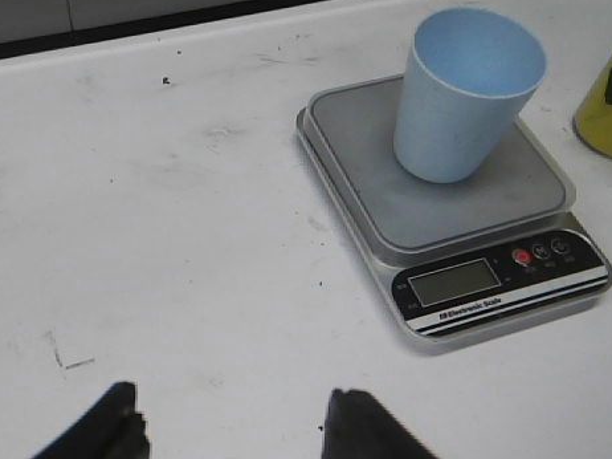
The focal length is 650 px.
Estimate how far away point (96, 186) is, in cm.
44.8
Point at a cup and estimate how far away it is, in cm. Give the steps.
Position in the image: (477, 65)
Edges: (408, 59), (508, 128)
Span in the image = √((508 - 408)² + (128 - 59)²) = 121 px
Real span ≈ 6.9 cm
Distance = focal length · real span / span in the image = 650 · 6.9 / 121 = 37.1 cm
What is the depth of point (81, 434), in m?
0.097
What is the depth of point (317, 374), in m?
0.380
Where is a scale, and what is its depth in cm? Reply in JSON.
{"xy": [480, 258], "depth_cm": 40.7}
